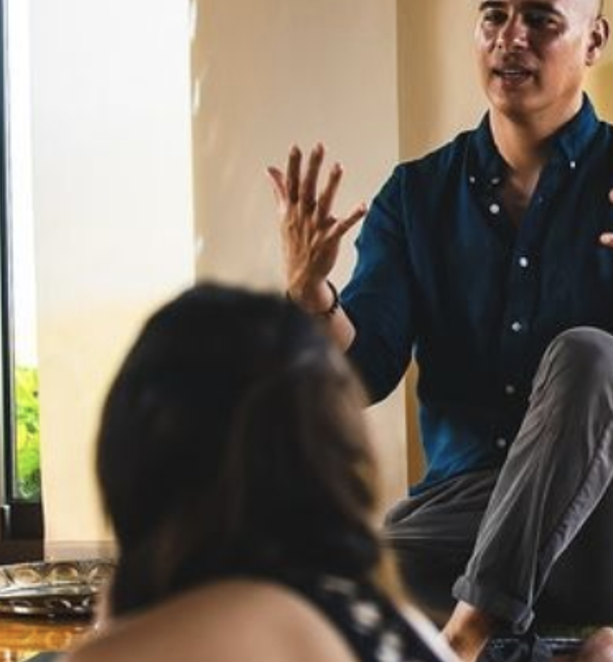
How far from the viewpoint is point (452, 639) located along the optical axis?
3627mm

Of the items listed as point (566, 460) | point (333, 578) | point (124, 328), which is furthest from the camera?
point (124, 328)

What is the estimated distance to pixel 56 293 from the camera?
5465 millimetres

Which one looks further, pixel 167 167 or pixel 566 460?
pixel 167 167

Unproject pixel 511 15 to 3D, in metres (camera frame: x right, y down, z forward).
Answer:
(0.31, -0.48, 3.87)

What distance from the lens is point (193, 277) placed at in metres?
5.39

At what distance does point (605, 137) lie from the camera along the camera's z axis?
12.9 ft

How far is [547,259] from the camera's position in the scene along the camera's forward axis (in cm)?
387

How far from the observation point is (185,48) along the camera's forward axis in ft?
17.9

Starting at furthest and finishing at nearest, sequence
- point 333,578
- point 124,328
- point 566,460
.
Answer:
point 124,328 → point 566,460 → point 333,578

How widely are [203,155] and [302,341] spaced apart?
12.9 feet

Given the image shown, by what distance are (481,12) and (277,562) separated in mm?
2531

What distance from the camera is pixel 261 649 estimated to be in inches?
55.5

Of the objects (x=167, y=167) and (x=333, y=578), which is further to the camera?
(x=167, y=167)

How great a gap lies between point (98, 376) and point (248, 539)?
158 inches

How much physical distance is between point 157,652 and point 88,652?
44 millimetres

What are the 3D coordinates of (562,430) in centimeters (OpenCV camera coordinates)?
(36, 14, 357)

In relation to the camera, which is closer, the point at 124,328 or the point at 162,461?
the point at 162,461

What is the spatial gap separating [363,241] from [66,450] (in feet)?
5.52

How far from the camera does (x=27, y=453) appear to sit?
235 inches

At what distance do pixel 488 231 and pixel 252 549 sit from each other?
8.10 feet

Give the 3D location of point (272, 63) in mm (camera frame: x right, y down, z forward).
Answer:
(-71, -562, 5410)

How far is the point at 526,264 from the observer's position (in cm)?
387
